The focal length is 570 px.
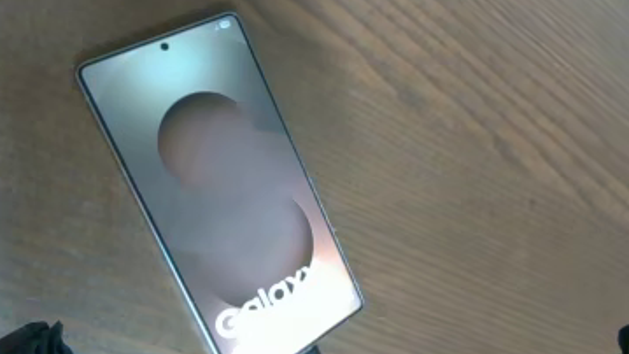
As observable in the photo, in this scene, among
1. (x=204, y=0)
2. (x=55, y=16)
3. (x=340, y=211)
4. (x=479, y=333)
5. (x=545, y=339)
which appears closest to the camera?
(x=55, y=16)

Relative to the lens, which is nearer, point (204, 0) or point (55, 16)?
point (55, 16)

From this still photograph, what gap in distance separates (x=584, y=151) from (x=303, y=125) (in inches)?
9.14

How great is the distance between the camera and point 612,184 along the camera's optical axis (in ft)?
1.383

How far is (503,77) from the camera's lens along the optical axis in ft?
1.209

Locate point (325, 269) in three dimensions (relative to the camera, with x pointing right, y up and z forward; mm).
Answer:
(6, -46, 290)

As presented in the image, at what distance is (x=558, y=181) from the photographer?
391 millimetres

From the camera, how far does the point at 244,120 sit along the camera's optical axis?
0.270 metres

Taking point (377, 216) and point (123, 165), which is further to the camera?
point (377, 216)

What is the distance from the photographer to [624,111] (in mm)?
433

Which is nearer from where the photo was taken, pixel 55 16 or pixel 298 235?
pixel 55 16

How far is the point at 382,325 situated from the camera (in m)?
0.316

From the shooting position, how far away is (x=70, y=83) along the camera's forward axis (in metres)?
0.244

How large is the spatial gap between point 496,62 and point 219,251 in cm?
22.0

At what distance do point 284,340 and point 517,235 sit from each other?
0.584ft

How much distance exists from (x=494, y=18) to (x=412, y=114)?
0.326 ft

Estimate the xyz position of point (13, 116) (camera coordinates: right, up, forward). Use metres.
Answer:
(-0.120, 0.024, 0.234)

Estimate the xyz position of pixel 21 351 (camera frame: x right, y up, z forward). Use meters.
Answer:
(-0.044, -0.026, 0.090)

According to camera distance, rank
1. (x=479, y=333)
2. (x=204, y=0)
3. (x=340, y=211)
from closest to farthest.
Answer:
(x=204, y=0) → (x=340, y=211) → (x=479, y=333)

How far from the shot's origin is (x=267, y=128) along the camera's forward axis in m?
0.275

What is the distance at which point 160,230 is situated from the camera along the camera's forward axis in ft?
0.844

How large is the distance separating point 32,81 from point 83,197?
51 mm

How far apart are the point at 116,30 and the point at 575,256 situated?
332 millimetres
